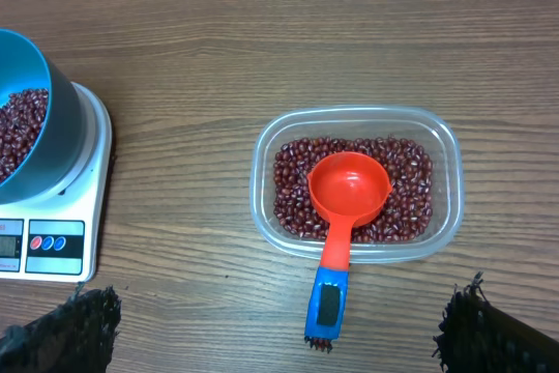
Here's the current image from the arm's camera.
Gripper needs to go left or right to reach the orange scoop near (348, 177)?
Right!

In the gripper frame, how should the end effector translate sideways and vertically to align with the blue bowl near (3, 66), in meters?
Aligning the claw with the blue bowl near (3, 66) in the tool frame takes 0.295 m left and 0.039 m up.

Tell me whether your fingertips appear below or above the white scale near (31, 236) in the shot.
In the shot, the fingertips are below the white scale near (31, 236).

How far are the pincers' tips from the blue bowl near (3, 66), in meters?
It measures 0.417 m.

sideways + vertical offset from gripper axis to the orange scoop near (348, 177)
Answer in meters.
Move the gripper 0.055 m right and 0.046 m down.

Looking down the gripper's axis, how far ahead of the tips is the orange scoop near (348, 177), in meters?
0.201 m along the approach axis.

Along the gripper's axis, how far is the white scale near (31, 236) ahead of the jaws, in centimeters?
22.5 cm.

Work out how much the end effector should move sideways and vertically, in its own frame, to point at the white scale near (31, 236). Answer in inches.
The sideways and vertical offset from the gripper's axis to the white scale near (31, 236) is 10.7 in left and 5.0 in down.

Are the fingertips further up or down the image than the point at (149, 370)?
In the image, the fingertips appear further up.

